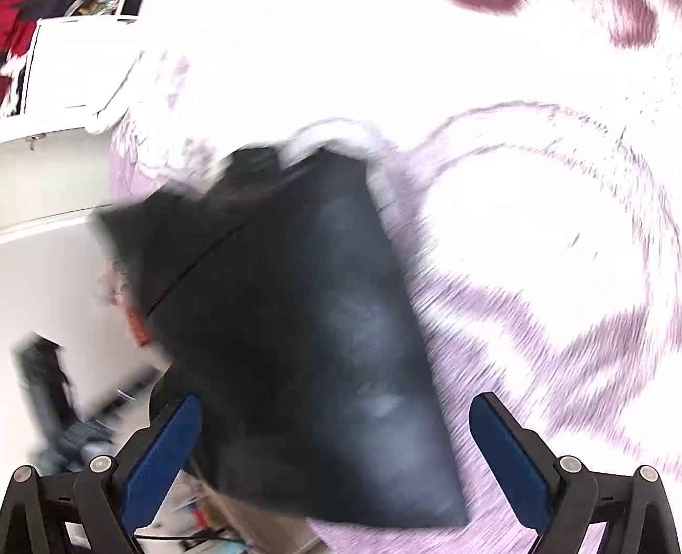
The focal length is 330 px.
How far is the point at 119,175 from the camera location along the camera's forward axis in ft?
1.919

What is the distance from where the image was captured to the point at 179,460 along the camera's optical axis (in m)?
0.084

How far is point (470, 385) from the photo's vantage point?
13.4 centimetres

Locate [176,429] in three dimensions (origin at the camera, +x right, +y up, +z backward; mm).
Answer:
(-54, -49, -87)

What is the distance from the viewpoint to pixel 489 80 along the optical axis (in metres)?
0.099

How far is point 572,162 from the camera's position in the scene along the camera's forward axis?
87 mm

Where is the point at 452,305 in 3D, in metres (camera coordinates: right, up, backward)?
(0.048, -0.012, -0.133)

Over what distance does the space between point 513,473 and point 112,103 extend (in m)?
0.847

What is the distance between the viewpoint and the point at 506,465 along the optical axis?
76 millimetres

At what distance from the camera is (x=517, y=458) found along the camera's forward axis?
0.070 meters

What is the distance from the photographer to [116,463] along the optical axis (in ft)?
0.196

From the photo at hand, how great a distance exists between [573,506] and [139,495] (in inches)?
4.11

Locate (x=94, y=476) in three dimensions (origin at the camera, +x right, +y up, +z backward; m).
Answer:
(-0.062, -0.049, -0.051)

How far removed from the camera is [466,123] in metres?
0.109

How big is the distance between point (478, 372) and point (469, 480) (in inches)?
2.57
